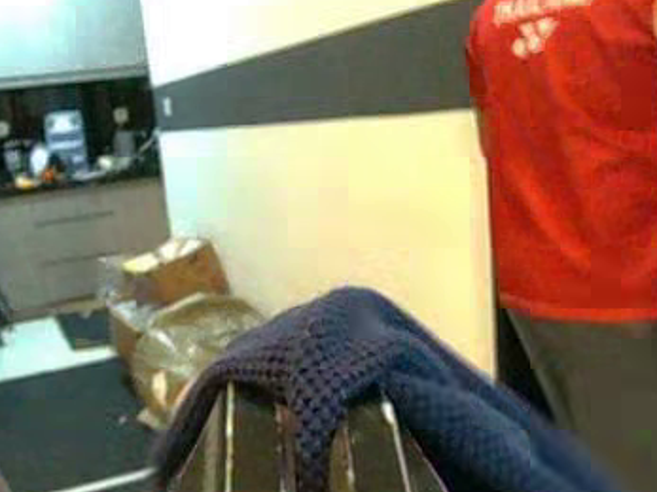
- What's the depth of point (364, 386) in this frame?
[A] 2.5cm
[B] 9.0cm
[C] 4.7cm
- [B]
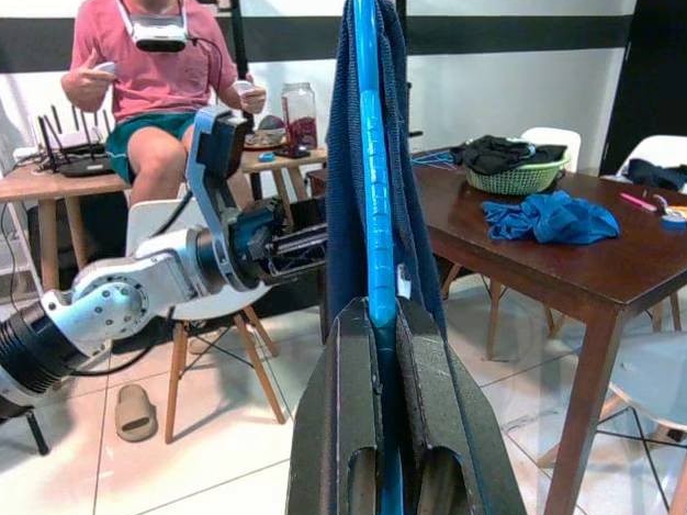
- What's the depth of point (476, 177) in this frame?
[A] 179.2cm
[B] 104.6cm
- [B]
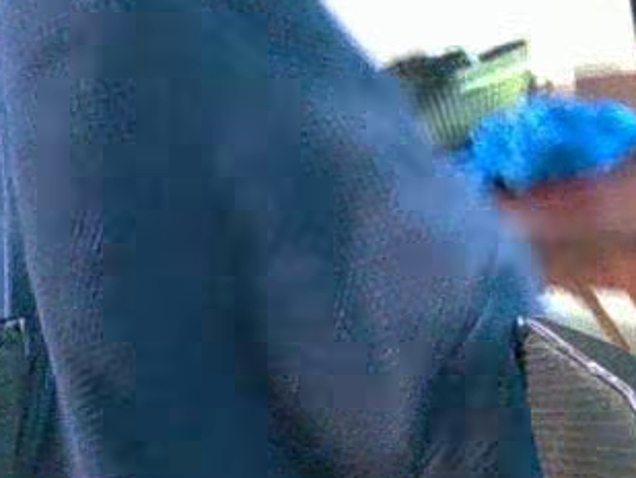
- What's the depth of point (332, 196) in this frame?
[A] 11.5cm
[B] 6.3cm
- [A]
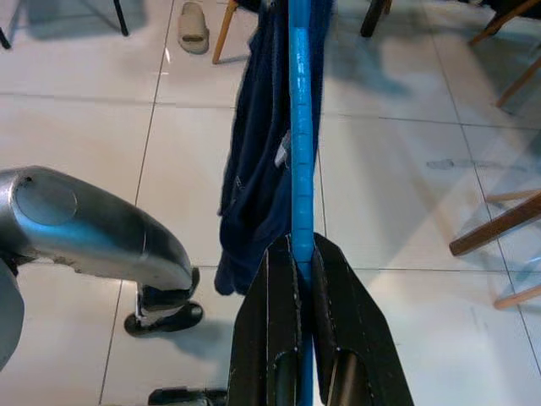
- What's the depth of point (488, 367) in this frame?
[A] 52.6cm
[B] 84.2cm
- [B]
